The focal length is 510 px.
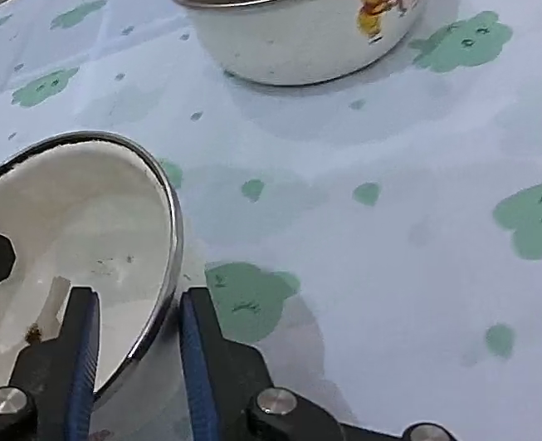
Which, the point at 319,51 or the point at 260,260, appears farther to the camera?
the point at 319,51

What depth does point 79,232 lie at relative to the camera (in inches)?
6.93

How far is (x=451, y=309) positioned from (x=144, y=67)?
278 millimetres

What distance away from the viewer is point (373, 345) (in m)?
0.182

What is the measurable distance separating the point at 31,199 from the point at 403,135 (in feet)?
0.559

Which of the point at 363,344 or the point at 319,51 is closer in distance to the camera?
the point at 363,344

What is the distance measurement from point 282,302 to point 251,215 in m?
0.051

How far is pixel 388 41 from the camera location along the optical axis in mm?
262

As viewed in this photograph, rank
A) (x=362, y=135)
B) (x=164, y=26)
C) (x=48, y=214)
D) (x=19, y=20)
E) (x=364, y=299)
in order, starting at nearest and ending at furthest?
(x=48, y=214) → (x=364, y=299) → (x=362, y=135) → (x=164, y=26) → (x=19, y=20)

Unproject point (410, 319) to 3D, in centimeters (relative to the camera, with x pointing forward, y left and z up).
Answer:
(18.4, -5.3, -3.7)

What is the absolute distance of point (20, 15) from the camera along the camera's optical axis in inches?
21.36

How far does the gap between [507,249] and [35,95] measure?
14.52 inches

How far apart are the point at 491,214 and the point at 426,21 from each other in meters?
0.146

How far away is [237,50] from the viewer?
269mm

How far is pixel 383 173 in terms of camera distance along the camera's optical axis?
0.231m

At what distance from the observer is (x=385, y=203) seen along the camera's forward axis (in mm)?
221

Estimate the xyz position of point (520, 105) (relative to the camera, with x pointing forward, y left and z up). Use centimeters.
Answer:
(22.8, -12.8, 5.2)

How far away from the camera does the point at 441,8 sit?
29.2 centimetres

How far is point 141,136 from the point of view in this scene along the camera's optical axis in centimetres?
30.5

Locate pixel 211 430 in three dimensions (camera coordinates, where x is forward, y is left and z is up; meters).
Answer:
(0.078, 0.008, -0.034)

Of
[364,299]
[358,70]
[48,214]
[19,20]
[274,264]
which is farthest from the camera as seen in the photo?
[19,20]

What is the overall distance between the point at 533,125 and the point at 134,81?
266 mm

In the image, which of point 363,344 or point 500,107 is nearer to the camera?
point 363,344
